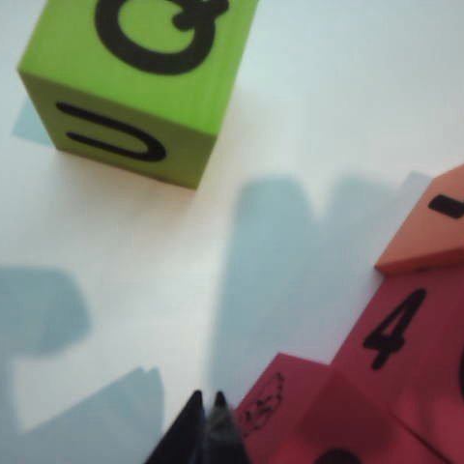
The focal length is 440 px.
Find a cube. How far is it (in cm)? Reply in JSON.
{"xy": [129, 79], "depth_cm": 11.2}
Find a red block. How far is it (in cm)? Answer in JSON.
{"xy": [303, 415], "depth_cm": 10.5}
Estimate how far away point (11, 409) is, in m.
0.135
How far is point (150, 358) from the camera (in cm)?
14.7
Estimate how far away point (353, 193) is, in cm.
17.8
